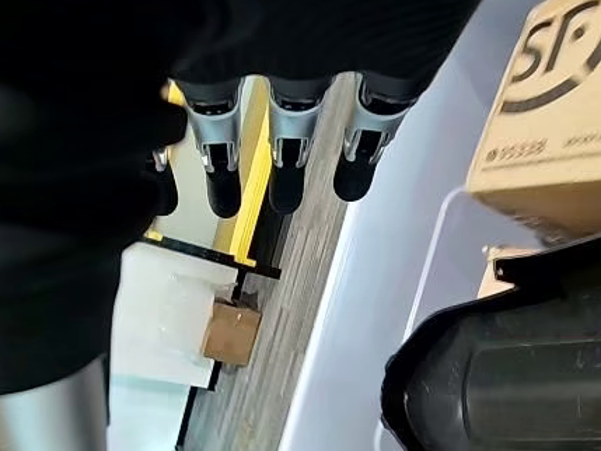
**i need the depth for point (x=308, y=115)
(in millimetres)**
About 143 millimetres

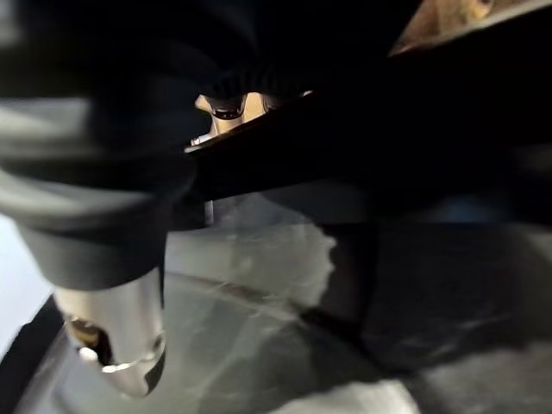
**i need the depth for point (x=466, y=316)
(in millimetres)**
About 83 millimetres

